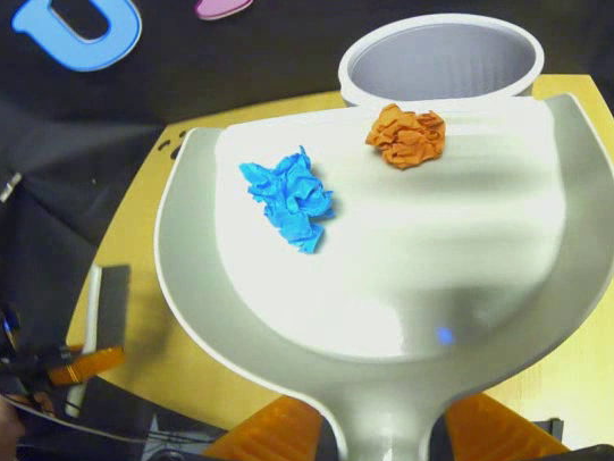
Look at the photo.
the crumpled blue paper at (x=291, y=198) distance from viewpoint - 159 mm
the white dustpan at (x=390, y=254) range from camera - 146 mm
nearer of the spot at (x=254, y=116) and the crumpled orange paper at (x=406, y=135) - The crumpled orange paper at (x=406, y=135)
